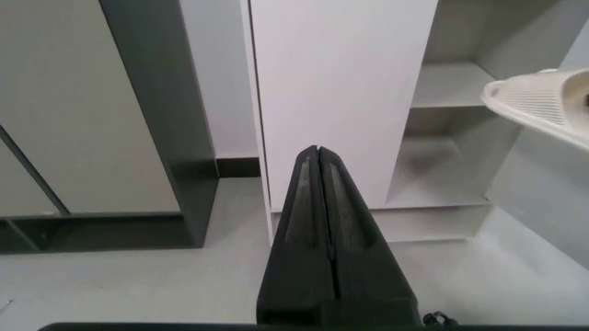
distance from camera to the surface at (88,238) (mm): 775
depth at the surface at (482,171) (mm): 712
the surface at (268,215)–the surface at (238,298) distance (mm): 196
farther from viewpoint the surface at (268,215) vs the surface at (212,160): surface at (212,160)
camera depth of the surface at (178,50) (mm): 646
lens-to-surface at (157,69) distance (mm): 552
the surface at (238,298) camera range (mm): 672
